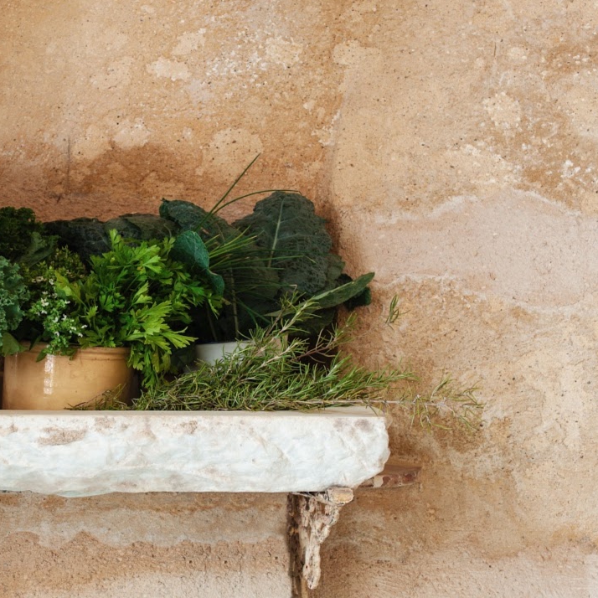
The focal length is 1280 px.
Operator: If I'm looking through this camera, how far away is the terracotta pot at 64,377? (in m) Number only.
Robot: 1.59
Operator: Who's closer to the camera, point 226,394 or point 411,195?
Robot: point 226,394
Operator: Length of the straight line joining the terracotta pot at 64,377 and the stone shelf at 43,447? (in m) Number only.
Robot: 0.12
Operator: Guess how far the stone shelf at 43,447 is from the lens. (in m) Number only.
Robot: 1.49
